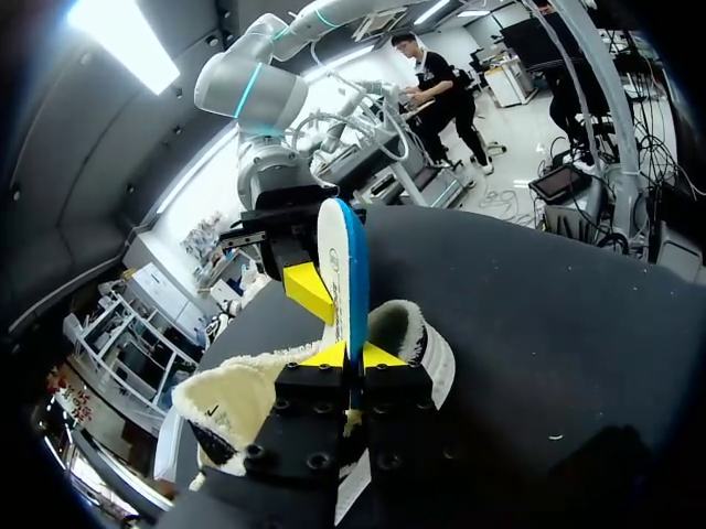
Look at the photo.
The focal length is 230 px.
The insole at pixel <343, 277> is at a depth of 4.1 in.
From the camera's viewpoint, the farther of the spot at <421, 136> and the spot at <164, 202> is the spot at <164, 202>.
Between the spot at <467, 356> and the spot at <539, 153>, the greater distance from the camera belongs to the spot at <539, 153>.
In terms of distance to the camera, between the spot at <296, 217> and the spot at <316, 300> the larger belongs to the spot at <296, 217>.
